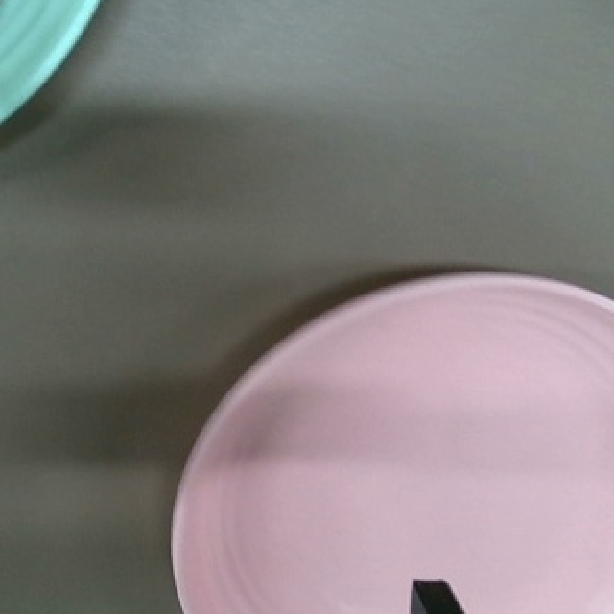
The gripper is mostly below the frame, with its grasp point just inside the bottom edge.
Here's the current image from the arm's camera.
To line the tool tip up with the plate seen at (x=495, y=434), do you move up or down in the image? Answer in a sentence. To point right at the plate seen at (x=495, y=434), the image-frame shift for the gripper is up.
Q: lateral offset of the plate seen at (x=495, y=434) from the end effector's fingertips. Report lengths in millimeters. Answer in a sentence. The horizontal offset in the image from the tool tip to the plate seen at (x=495, y=434) is 102 mm right.
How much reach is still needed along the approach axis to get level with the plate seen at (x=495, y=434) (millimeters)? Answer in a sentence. Looking down the gripper's axis, the fingertips are behind the plate seen at (x=495, y=434) by 105 mm.
